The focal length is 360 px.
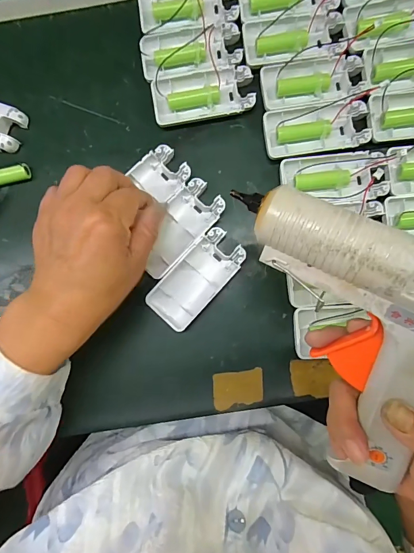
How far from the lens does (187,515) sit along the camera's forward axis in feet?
0.728

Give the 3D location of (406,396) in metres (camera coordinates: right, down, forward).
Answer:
(0.120, 0.072, 0.216)

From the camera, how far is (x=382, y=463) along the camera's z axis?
0.237m

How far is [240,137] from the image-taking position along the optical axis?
0.345 m

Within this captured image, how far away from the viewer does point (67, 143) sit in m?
0.350

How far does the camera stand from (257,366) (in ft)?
1.083

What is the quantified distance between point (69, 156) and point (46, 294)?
16.3 cm

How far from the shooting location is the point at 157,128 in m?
0.348

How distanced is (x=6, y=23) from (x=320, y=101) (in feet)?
1.065

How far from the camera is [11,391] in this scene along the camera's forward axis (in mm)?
247

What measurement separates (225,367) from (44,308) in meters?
0.166

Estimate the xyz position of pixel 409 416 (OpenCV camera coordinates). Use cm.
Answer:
(11.7, 8.1, 20.7)

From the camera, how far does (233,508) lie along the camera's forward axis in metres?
0.250

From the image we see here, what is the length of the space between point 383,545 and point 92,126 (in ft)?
1.353

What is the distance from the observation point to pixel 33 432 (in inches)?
11.33

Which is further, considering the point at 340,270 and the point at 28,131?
the point at 28,131

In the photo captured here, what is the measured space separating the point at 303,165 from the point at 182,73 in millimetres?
143

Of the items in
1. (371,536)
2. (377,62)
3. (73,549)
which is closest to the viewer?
(73,549)

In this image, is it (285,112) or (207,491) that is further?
(285,112)

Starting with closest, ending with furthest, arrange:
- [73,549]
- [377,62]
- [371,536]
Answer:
[73,549] < [371,536] < [377,62]

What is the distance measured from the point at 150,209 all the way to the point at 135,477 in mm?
192

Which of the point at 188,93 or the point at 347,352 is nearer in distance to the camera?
the point at 347,352

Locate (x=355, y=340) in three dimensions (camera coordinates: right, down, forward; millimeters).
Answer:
(95, 41, 231)
